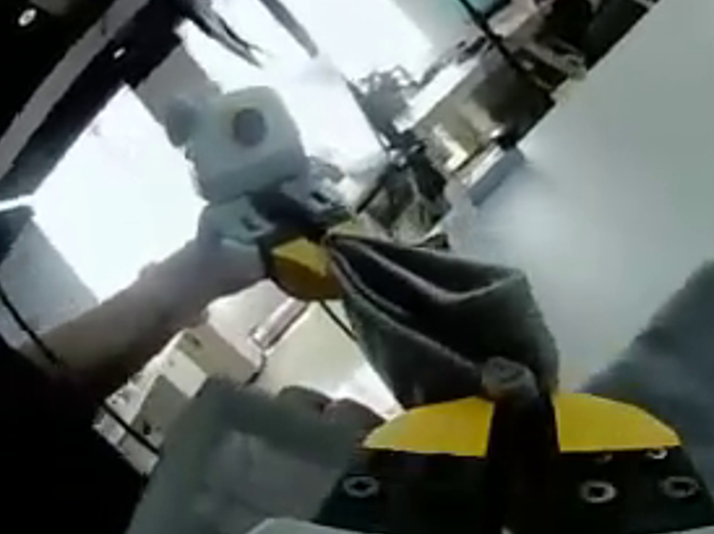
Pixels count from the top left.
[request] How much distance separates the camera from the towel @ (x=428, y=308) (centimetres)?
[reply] 13.8cm
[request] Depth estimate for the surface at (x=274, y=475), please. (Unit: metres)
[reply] 0.373m
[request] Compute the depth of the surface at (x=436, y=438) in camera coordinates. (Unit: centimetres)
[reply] 9.4cm
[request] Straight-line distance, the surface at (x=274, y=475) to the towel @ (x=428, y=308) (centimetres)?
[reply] 28.5cm
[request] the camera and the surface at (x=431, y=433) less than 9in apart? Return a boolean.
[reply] true
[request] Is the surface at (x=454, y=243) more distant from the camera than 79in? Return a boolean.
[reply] false
